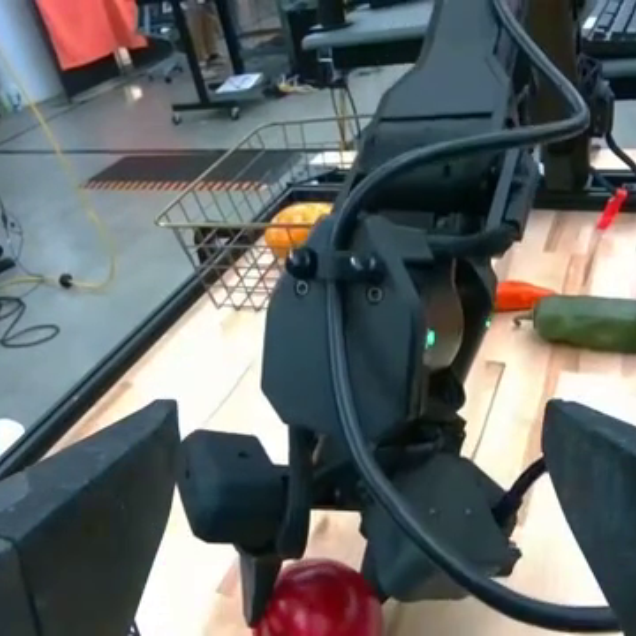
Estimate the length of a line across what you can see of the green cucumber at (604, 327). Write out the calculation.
Physical span ~ 4.3 cm
Endpoints: (603, 351), (607, 300)
Span in the image = sqrt((607 - 603)**2 + (351 - 300)**2) = 51 px
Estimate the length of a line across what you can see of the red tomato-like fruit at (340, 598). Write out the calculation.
Physical span ~ 5.6 cm
Endpoints: (272, 598), (377, 598)
Span in the image = 377 - 272 = 105 px
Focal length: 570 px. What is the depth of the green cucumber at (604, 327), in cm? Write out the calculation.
Distance = focal length * physical span / span in the image = 570 * 4.3 / 51 = 48.1 cm
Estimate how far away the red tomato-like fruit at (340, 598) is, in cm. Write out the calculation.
Distance = focal length * physical span / span in the image = 570 * 5.6 / 105 = 30.4 cm
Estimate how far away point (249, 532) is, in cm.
24.8
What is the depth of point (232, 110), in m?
4.207
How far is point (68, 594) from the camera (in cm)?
6.8
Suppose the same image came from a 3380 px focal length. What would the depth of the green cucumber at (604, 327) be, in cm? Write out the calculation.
Distance = focal length * physical span / span in the image = 3380 * 4.3 / 51 = 285.0 cm
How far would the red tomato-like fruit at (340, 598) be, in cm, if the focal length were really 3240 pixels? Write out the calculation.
Distance = focal length * physical span / span in the image = 3240 * 5.6 / 105 = 172.8 cm
